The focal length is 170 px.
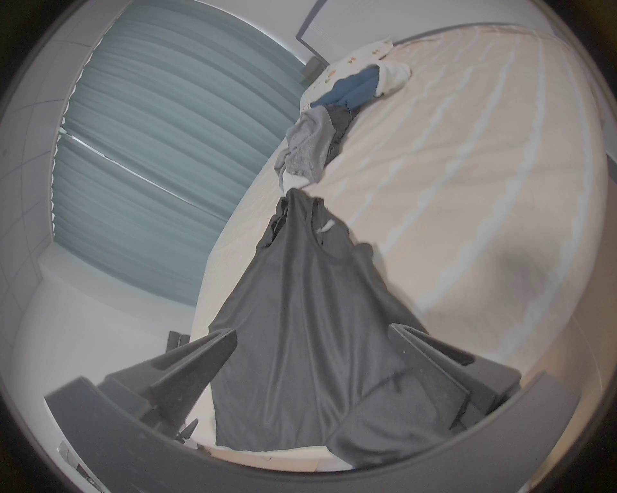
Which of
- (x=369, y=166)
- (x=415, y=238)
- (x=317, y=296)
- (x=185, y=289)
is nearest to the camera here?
(x=415, y=238)

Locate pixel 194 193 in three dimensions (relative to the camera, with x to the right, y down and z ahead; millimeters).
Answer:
(-1107, -516, 1391)

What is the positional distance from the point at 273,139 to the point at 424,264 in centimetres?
163.3

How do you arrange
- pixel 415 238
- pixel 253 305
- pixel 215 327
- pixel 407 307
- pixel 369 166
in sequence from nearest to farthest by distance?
pixel 407 307
pixel 415 238
pixel 369 166
pixel 253 305
pixel 215 327

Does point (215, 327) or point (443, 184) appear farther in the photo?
point (215, 327)

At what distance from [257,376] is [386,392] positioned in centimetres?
23.4

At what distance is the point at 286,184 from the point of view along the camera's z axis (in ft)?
1.399

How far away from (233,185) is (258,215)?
3.720ft

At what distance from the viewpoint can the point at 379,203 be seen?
21.2cm

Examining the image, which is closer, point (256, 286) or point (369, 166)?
point (369, 166)

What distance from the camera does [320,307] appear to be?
8.38 inches

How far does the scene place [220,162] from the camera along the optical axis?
1.324 metres

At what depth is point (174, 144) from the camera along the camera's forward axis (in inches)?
42.68

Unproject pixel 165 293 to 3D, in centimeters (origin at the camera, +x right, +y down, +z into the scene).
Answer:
(-207.1, 67.7, 190.7)

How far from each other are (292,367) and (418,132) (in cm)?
39.3

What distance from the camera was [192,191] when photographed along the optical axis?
4.513 feet

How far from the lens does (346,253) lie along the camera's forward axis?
21.1 cm

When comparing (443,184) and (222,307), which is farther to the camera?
(222,307)

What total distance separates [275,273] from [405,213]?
249mm

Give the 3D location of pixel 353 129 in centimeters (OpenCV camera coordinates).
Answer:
(11.5, -29.0, 35.4)

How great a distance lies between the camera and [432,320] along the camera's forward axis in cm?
11.3

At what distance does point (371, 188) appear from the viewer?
0.233 metres

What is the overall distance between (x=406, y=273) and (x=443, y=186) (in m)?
0.107
